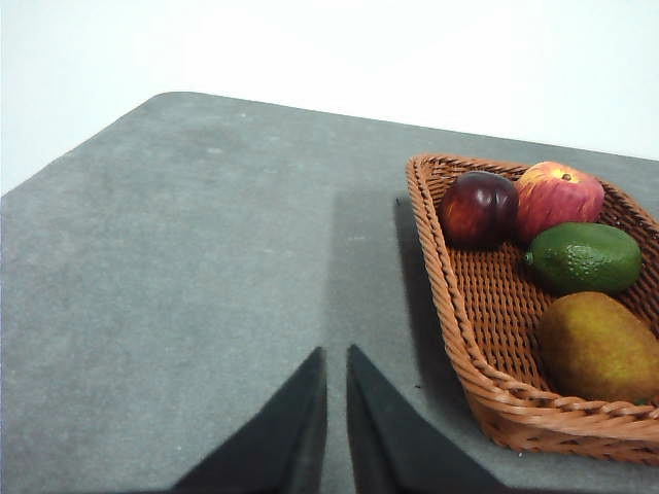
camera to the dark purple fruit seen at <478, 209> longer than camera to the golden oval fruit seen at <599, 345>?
yes

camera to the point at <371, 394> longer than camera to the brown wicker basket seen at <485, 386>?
no

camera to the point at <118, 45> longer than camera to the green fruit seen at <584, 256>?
yes

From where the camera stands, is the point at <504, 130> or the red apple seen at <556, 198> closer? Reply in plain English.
Of the point at <504, 130> and the red apple seen at <556, 198>, the lower depth value goes to the red apple seen at <556, 198>.

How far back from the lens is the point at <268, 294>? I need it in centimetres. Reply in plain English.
The point at <268, 294> has a depth from the camera of 32.6 centimetres.

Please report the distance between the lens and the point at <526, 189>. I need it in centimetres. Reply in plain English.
Looking through the camera, the point at <526, 189> is about 38.4 centimetres away.

